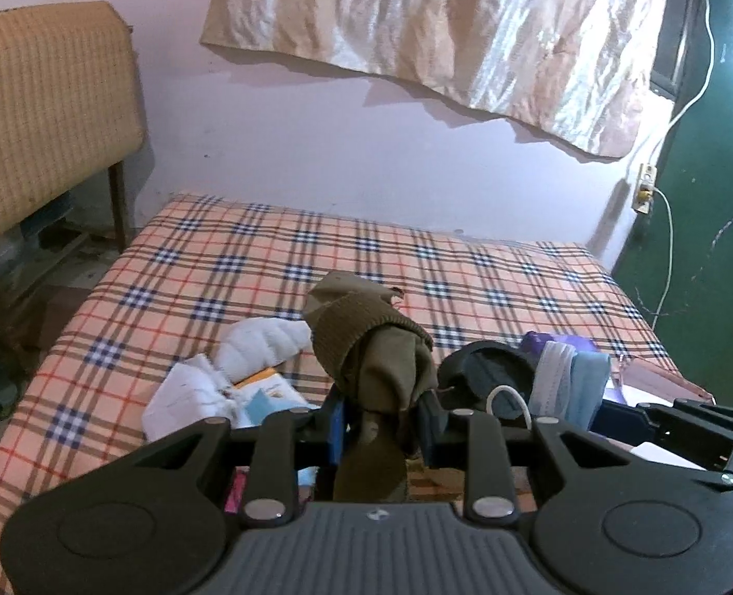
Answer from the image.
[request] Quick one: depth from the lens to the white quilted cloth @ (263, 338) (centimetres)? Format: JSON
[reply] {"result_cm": 36.3}
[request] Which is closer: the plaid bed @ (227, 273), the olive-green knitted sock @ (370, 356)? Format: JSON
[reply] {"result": "olive-green knitted sock"}
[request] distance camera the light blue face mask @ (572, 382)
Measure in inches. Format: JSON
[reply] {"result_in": 6.5}
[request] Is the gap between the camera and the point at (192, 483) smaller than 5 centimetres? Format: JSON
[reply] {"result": false}
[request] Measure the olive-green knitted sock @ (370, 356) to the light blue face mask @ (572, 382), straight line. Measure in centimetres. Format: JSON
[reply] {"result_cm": 10.6}
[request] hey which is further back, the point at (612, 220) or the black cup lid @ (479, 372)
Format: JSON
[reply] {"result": "point at (612, 220)"}
